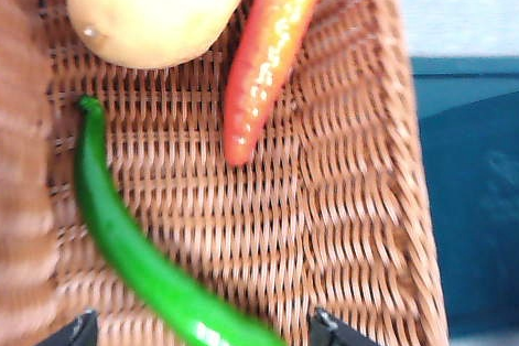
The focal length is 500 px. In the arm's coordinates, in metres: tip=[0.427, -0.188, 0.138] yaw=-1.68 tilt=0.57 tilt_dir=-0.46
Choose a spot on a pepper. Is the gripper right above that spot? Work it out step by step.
Pepper: pixel (165, 292)
Where the gripper would land: (162, 322)
Gap right in the picture ≈ 0.001 m
Gap up in the picture ≈ 0.012 m
Picture right, in the arm's axes = (cos(yaw), sin(yaw)) = (cos(-1.68), sin(-1.68)) = (-0.109, -0.994)
Picture up, in the arm's axes = (-sin(yaw), cos(yaw)) = (0.994, -0.109)
Move = gap right × picture right + gap up × picture up = 0.001 × (-0.109, -0.994) + 0.012 × (0.994, -0.109) = (0.012, -0.002) m
Target = tip + move = (0.427, -0.188) + (0.012, -0.002) = (0.439, -0.190) m
Distance to move = √(0.012² + (-0.002)²) = 0.012 m
Lined up (within 0.02 m)? 0.012 < 0.02, so yes
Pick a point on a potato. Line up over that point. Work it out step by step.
Potato: pixel (155, 7)
Where the gripper would land: (162, 322)
Gap right in the picture ≈ -0.008 m
Gap up in the picture ≈ 0.126 m
Picture right, in the arm's axes = (cos(yaw), sin(yaw)) = (cos(-1.68), sin(-1.68)) = (-0.109, -0.994)
Picture up, in the arm's axes = (-sin(yaw), cos(yaw)) = (0.994, -0.109)
Move = gap right × picture right + gap up × picture up = -0.008 × (-0.109, -0.994) + 0.126 × (0.994, -0.109) = (0.126, -0.006) m
Target = tip + move = (0.427, -0.188) + (0.126, -0.006) = (0.553, -0.194) m
Distance to move = √(0.126² + (-0.006)²) = 0.126 m
Lined up already (within 0.02 m)? 0.126 ≥ 0.02, so no
